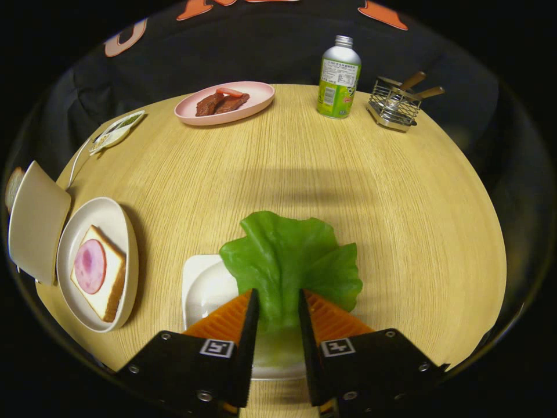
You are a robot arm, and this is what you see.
[request] Distance from camera: which is greater, point [393, 321] or point [144, 172]?
[reply] point [144, 172]
[request] Camera-wise, point [300, 148] or point [224, 272], which is closer?
[reply] point [224, 272]
[request] Judging by depth only, is point [261, 248] nearer to the viewer than point [171, 181]?
[reply] yes
